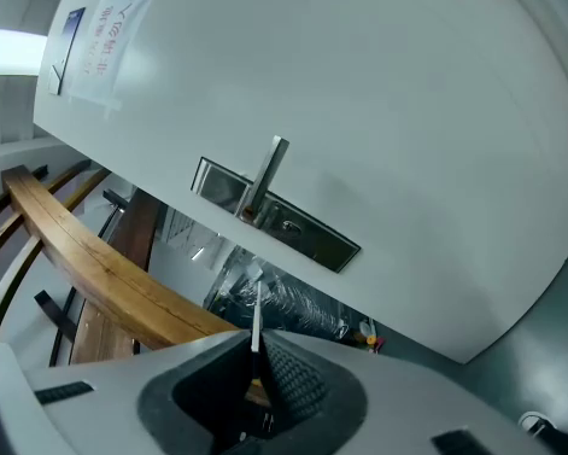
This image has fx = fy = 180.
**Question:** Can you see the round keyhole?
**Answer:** yes

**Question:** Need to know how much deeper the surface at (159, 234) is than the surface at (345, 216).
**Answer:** 100.2 inches

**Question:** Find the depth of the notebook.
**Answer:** notebook not found

